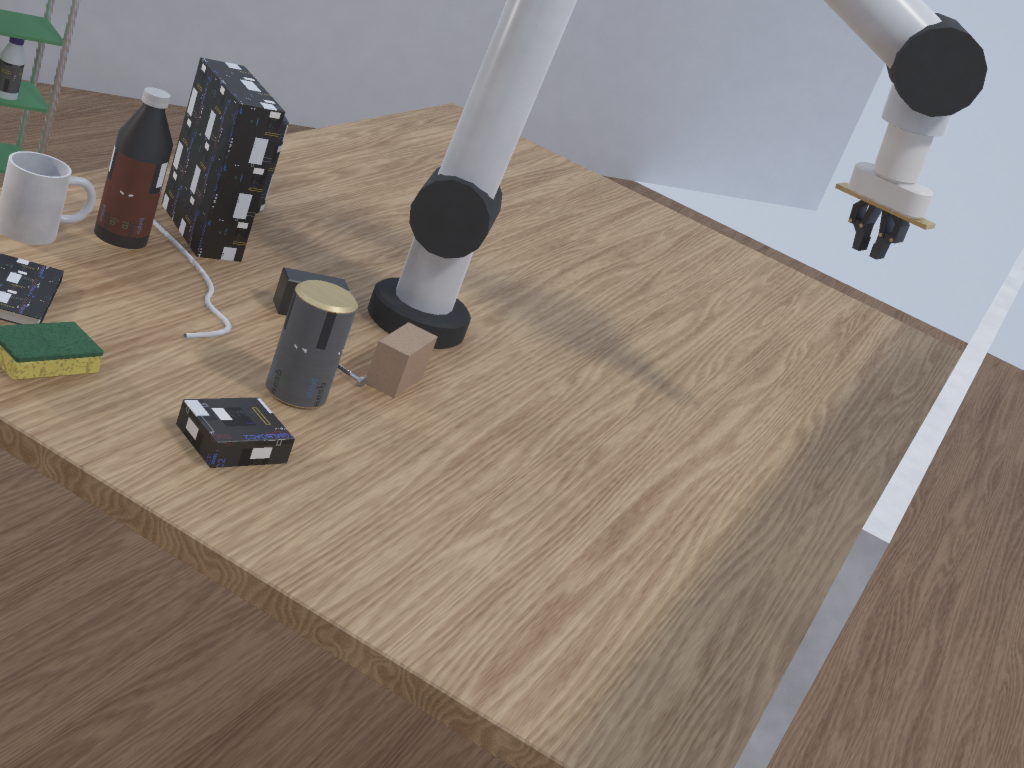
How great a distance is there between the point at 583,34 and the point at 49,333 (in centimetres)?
440.1

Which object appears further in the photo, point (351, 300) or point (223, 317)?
point (223, 317)

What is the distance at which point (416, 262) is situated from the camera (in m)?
1.731

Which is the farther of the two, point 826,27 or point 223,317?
point 826,27

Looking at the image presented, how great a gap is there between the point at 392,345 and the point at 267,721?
1.004 metres

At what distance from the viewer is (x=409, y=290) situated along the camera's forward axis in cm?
174.4

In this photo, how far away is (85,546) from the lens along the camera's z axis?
2.588 m

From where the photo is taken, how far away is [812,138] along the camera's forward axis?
6458 millimetres

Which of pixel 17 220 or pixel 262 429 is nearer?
pixel 262 429

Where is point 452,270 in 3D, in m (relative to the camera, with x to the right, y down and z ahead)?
(-0.071, -0.136, 1.729)

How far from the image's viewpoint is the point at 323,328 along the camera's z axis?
145.6 cm

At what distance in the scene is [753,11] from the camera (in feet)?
19.358

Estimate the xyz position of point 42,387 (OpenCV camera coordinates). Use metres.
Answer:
(-0.443, 0.003, 1.363)

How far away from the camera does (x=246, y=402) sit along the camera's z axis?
1411 millimetres

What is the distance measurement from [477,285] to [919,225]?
2.050 feet

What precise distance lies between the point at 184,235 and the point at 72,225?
0.453ft

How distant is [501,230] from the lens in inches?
87.62
